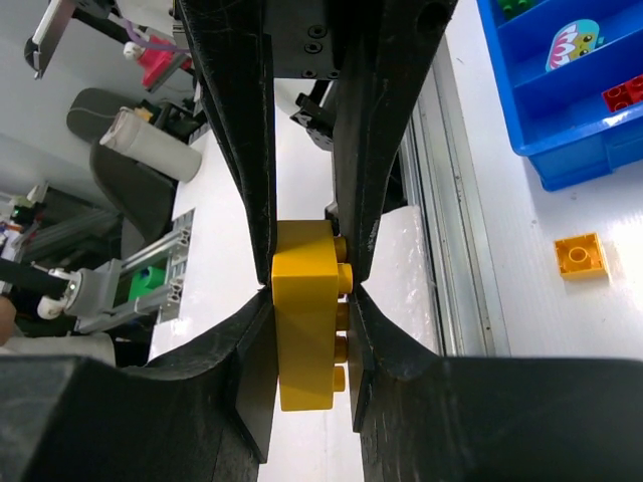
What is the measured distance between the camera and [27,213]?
2224mm

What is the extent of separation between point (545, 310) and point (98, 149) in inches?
73.41

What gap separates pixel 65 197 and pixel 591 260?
3045mm

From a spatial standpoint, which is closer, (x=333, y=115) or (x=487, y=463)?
(x=487, y=463)

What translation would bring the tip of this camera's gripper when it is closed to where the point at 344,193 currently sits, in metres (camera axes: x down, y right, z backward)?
(-0.034, 0.010, 0.016)

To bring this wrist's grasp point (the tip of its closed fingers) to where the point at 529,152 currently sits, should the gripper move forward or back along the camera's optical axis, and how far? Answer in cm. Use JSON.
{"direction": "forward", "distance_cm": 16.1}

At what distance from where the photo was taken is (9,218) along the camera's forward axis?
218.2 centimetres

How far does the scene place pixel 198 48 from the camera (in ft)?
0.295

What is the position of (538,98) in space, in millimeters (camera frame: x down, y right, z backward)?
(-132, 197, -371)

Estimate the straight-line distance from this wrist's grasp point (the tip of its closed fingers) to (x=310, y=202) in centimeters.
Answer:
45.8

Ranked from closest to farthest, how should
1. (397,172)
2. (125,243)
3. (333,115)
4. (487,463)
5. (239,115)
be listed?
(487,463) → (239,115) → (333,115) → (397,172) → (125,243)

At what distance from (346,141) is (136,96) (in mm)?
3017

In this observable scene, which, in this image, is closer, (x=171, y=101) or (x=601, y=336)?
(x=601, y=336)

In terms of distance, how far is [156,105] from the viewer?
252.8cm

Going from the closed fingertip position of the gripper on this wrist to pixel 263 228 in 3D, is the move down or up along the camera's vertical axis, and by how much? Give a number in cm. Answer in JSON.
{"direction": "up", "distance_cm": 2.2}

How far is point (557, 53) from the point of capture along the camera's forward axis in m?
0.373

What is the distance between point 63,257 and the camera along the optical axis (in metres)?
2.845

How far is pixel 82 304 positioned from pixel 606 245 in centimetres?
96.4

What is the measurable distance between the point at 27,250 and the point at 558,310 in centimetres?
289.4

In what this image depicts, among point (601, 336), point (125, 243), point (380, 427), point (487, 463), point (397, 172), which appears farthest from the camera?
point (125, 243)

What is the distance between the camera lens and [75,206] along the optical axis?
104.92 inches

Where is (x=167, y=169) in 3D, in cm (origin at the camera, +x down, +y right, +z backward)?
(-15.1, -35.7, -86.0)

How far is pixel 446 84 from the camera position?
0.511 metres

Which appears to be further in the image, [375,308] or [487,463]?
[375,308]

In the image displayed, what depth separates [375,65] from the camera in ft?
0.320

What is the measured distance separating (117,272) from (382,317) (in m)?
0.969

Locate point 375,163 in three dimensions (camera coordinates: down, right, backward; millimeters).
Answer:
(-21, 13, -111)
